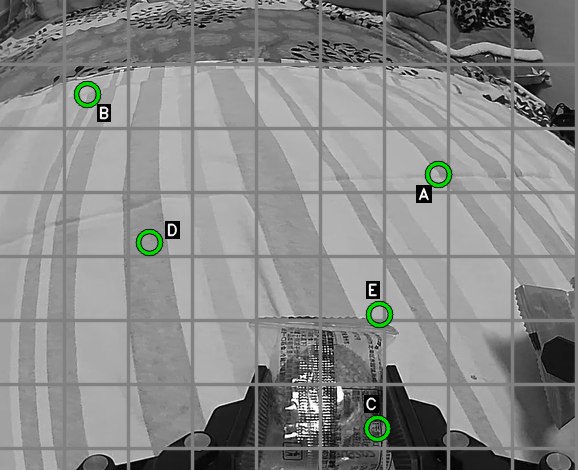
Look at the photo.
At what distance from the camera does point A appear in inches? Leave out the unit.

11.0

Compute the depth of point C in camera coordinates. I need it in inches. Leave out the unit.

3.6

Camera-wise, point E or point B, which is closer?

point E

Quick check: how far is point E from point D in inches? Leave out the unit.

5.4

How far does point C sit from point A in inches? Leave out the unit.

9.5

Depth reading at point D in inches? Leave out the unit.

7.7

